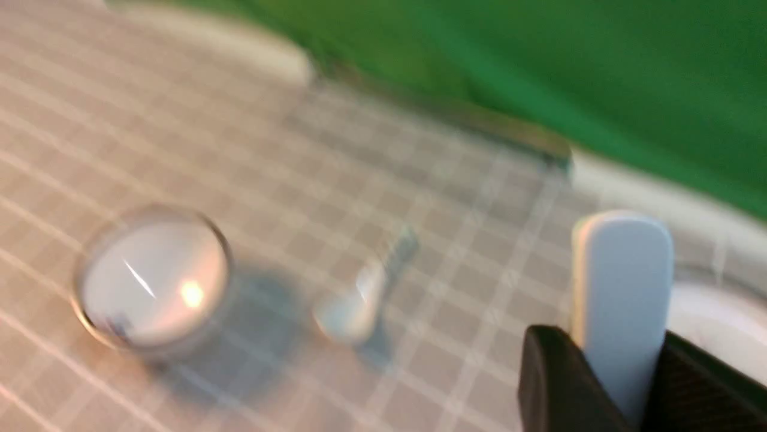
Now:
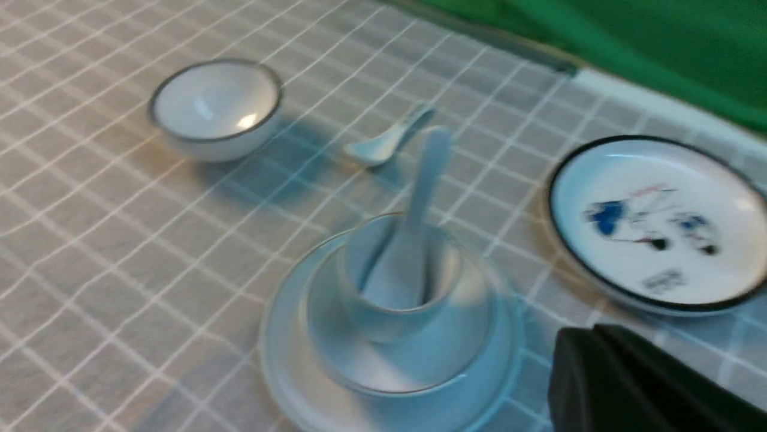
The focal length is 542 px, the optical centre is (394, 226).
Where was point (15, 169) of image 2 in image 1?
out of view
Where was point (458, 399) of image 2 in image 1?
out of view
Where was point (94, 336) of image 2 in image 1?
out of view
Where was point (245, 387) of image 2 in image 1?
out of view
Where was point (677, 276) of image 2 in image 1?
out of view
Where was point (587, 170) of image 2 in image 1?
hidden
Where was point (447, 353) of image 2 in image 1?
out of view
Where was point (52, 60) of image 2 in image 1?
out of view
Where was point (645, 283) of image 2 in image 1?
out of view
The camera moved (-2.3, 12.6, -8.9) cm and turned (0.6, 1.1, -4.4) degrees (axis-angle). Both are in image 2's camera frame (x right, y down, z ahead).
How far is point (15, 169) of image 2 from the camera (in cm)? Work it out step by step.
In image 1: out of view, so can't triangulate
Depth ~ 49.6 cm
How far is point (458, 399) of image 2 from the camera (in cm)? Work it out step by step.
In image 1: out of view, so can't triangulate
Depth ~ 35.4 cm
